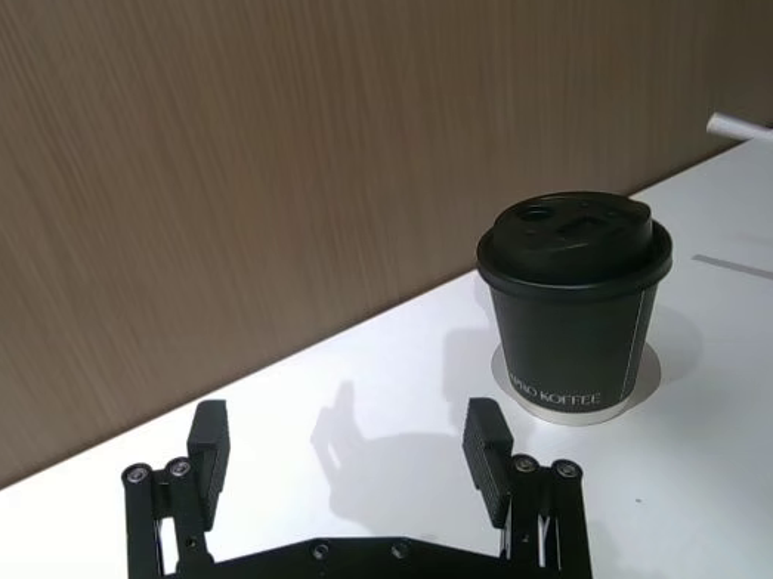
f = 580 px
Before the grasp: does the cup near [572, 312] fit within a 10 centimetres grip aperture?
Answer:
Yes.
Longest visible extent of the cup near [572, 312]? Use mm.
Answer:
It's 113 millimetres long.
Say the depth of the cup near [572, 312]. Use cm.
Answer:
It's roughly 26.1 centimetres from the lens.
